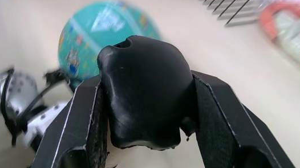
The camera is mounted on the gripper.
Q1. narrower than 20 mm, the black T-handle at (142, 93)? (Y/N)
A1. N.

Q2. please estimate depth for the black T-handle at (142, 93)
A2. 3.0 in.

